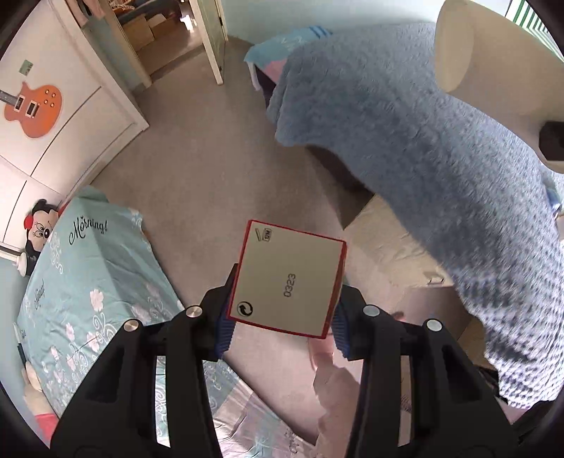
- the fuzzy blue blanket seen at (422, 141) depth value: 18.5 cm
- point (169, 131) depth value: 109.9 cm
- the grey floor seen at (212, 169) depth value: 98.8 cm
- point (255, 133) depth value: 103.5 cm
